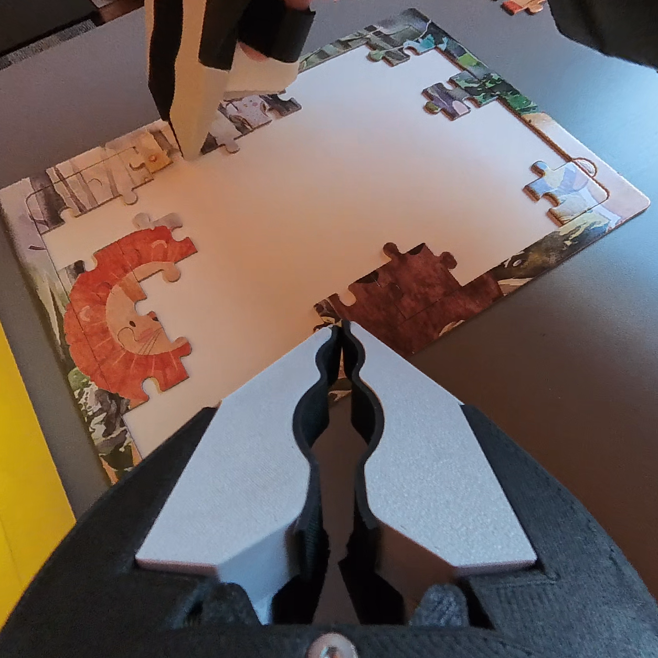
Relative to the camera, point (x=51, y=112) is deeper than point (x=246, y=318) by 8.0 centimeters.
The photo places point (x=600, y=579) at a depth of 5.7 centimeters.
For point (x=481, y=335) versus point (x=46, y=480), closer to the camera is point (x=46, y=480).
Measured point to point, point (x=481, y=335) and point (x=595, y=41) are 12.6 centimeters apart.
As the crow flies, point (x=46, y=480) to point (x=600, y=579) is 18.6 centimeters.
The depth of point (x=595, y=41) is 17.9 centimeters.
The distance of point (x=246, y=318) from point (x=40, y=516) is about 11.3 centimeters.
